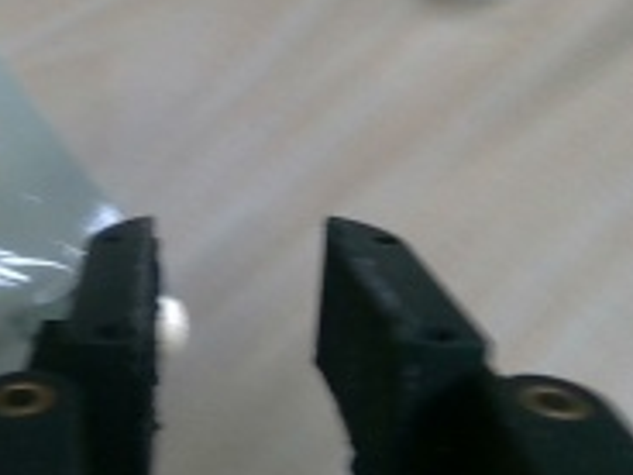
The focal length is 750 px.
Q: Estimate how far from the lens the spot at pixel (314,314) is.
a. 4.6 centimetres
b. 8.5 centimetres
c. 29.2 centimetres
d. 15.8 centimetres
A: d. 15.8 centimetres
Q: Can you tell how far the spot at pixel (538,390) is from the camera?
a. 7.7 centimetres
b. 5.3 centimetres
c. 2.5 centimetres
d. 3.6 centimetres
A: a. 7.7 centimetres
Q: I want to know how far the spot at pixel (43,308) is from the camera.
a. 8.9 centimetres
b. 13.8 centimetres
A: b. 13.8 centimetres
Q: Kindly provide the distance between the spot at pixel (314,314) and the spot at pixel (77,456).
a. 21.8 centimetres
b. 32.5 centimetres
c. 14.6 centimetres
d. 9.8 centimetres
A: d. 9.8 centimetres
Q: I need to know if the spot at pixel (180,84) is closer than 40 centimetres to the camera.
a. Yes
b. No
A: a. Yes
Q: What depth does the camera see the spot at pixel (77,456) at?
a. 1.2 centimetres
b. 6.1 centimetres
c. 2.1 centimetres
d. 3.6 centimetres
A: b. 6.1 centimetres
